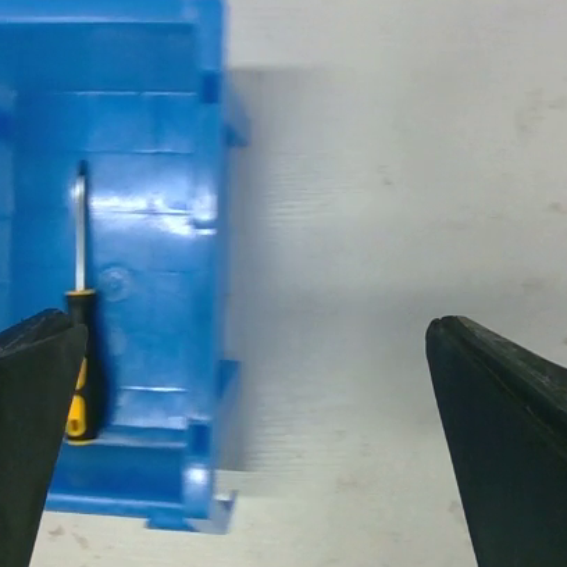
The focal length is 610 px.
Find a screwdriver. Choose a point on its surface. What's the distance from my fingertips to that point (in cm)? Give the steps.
Where the fingertips would meet: pixel (251, 322), depth: about 14.9 cm
Screwdriver: pixel (82, 428), depth: about 32.7 cm
Forward = object depth - fingertip depth = 32.7 - 14.9 = 17.8 cm
Right of the fingertips: about -9.5 cm
Down from the fingertips: about 8.0 cm
Distance = sqrt(forward^2 + right^2 + down^2) = sqrt(17.8^2 + (-9.5)^2 + 8.0^2) = 21.7 cm
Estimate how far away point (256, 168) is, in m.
0.341
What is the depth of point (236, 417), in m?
0.347
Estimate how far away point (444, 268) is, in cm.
33.4
